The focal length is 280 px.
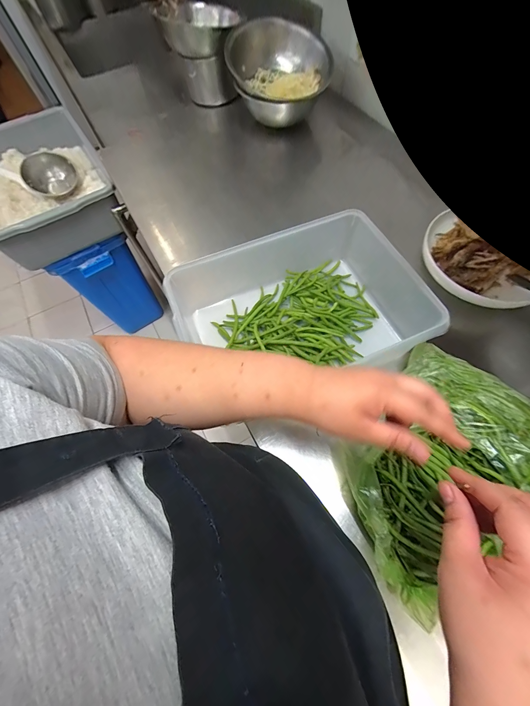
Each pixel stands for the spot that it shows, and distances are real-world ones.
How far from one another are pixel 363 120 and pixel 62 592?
3.611ft

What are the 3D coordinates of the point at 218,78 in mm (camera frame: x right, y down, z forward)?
(-134, -787, 800)

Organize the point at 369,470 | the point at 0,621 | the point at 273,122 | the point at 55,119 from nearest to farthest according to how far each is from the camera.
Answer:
the point at 0,621, the point at 369,470, the point at 273,122, the point at 55,119

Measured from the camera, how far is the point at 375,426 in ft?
0.790

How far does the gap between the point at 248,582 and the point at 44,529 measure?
101mm

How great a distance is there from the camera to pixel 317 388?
256 mm

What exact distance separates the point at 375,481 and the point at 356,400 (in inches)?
5.93

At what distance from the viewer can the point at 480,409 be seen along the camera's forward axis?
0.332m

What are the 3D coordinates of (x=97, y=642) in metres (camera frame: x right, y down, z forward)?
(-0.063, 0.110, 0.106)

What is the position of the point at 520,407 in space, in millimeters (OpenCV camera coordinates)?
(301, 64, 330)

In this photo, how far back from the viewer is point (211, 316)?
1.742ft

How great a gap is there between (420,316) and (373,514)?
0.315m

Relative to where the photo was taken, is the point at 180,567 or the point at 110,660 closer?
the point at 110,660

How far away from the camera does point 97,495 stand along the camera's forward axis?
137 mm

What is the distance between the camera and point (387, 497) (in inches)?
13.45

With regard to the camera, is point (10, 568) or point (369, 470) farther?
point (369, 470)

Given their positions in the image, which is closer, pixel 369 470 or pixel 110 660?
pixel 110 660

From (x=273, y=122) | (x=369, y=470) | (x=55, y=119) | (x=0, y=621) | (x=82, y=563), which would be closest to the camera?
(x=0, y=621)

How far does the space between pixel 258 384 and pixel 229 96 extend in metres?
0.992

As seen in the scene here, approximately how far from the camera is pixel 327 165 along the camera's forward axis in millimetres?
894

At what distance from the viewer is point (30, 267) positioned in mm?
902

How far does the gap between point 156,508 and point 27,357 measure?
0.471 feet

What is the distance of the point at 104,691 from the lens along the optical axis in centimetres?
10.0
